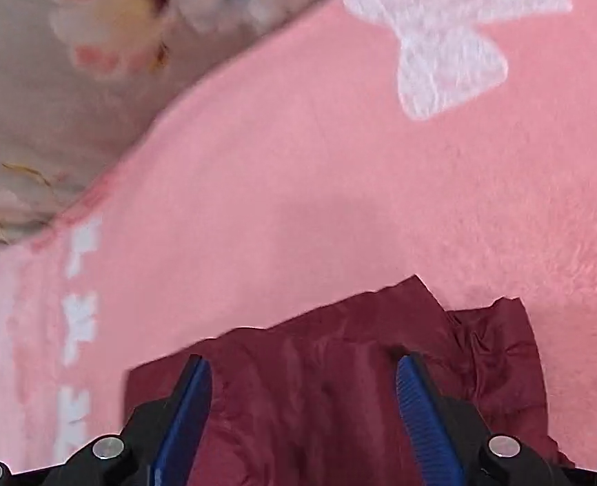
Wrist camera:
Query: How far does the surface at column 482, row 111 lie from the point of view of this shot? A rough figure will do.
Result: about 31 cm
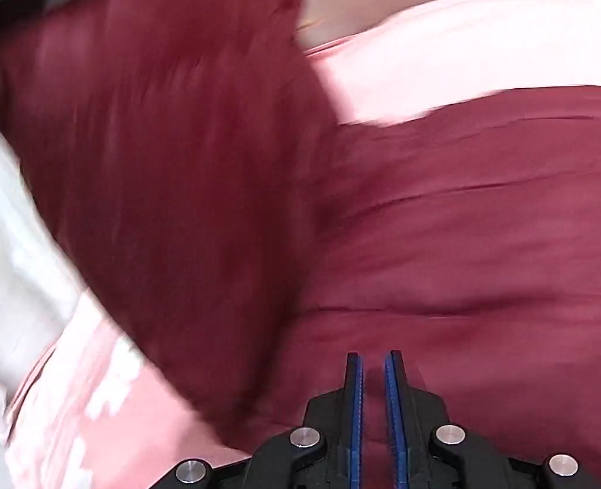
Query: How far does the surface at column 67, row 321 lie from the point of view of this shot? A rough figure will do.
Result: about 65 cm
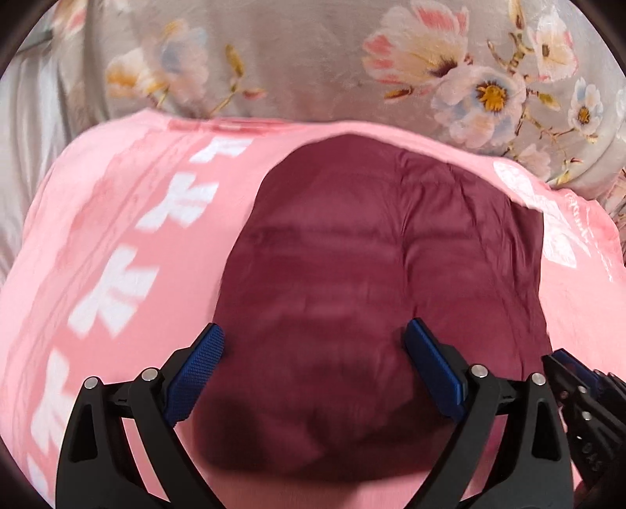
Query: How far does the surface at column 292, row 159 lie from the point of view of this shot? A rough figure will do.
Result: about 21 cm
